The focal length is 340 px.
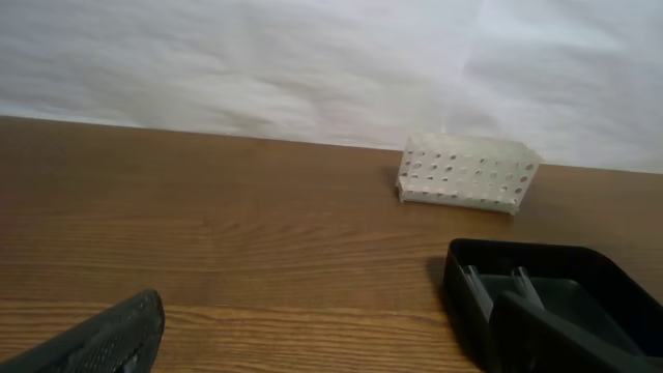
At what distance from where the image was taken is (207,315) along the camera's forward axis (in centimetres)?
28.9

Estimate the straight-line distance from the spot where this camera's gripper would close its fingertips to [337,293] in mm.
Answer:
241

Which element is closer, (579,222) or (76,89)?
(579,222)

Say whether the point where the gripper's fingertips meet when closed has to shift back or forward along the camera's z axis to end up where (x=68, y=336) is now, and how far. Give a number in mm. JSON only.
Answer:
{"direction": "back", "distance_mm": 29}

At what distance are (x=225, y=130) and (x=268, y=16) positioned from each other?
0.699 ft

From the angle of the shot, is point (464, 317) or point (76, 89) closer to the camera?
point (464, 317)

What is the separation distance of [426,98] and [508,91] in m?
0.15

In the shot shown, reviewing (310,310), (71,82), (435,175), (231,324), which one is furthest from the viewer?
(71,82)

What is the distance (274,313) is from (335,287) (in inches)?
2.64

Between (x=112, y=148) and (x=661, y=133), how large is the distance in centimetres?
102.7

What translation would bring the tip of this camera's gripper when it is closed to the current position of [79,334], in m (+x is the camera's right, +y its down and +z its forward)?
(-0.051, -0.005, -0.028)

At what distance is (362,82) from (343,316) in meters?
0.42

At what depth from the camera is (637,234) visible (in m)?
0.50

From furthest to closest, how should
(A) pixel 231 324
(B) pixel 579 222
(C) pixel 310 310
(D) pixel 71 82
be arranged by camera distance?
(D) pixel 71 82 > (B) pixel 579 222 > (C) pixel 310 310 > (A) pixel 231 324

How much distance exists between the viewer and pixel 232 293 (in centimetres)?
31.3

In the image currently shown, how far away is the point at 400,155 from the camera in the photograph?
637mm

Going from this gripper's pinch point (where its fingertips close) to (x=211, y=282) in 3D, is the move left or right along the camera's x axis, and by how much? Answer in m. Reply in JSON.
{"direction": "left", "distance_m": 0.109}

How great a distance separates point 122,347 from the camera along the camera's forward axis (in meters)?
0.08

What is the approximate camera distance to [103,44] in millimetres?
539

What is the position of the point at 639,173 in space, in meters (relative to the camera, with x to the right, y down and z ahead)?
(0.674, -0.030, 0.713)

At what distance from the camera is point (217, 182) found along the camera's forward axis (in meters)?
0.47

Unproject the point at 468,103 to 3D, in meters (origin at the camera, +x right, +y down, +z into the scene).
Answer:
(0.265, -0.156, 0.617)

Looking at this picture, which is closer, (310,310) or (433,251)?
(310,310)

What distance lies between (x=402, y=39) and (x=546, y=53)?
10.15 inches

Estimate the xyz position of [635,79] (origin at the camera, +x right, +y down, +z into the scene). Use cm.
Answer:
(56.8, -19.8, 60.9)

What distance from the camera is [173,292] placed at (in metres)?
0.30

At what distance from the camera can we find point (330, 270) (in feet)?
1.16
